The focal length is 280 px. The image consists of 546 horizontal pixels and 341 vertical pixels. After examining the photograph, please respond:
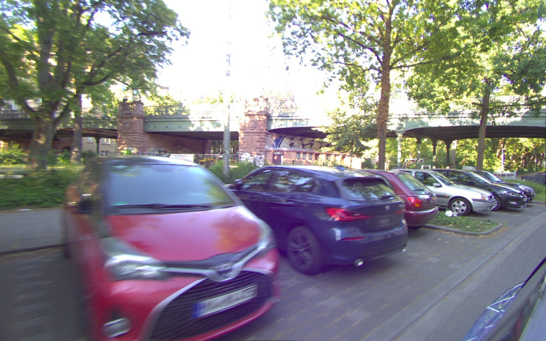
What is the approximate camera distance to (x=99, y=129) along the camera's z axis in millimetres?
36006

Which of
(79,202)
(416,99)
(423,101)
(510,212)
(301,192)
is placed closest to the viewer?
(79,202)

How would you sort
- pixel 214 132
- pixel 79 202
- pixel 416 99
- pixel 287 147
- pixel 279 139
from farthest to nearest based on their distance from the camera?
pixel 214 132 → pixel 279 139 → pixel 287 147 → pixel 416 99 → pixel 79 202

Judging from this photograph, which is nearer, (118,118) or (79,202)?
(79,202)

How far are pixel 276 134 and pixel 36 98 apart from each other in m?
22.2

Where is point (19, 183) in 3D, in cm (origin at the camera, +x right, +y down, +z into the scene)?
(-679, 44, 766)

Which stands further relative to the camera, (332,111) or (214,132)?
(214,132)

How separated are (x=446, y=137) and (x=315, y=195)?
36.2m

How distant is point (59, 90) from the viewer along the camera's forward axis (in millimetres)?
10512

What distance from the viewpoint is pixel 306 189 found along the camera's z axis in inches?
162

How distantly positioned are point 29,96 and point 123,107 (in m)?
24.2

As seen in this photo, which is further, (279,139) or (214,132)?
(214,132)

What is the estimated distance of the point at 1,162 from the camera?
81.6ft

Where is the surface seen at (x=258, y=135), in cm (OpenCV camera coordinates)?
(-112, -304, 2853)

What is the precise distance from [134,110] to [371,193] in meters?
33.3

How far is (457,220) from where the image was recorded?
7.19 meters

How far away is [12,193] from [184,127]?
83.2 ft

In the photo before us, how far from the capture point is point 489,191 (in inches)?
345

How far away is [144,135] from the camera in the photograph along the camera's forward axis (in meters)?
33.2

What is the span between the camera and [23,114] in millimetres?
10923

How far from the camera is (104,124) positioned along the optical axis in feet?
113

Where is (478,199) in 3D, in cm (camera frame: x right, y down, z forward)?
(641, 93, 865)

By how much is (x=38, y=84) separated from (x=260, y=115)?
62.4ft
